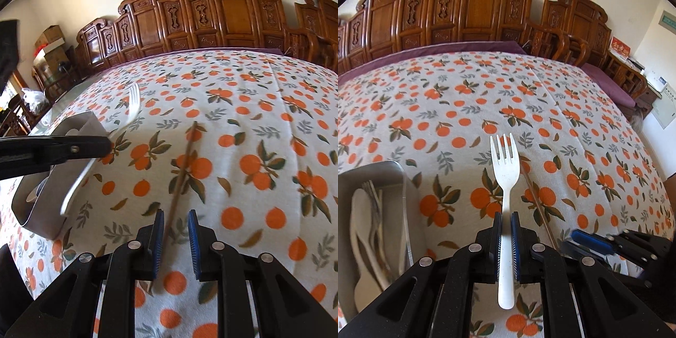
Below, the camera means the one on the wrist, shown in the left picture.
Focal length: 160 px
Input: By what amount is pixel (139, 121) deeper than the chopstick at (182, 171)?
Output: By about 0.085 m.
Input: Quick sanity check: pixel (255, 156) more than 0.1 m out from the camera? Return a boolean.
Output: true
Input: Compare the depth of pixel (139, 265) and pixel (67, 133). Which is farther?
Output: That would be pixel (67, 133).
Input: Length of the straight line joining the chopstick at (182, 171) and pixel (52, 92)?
Output: About 1.886 m.
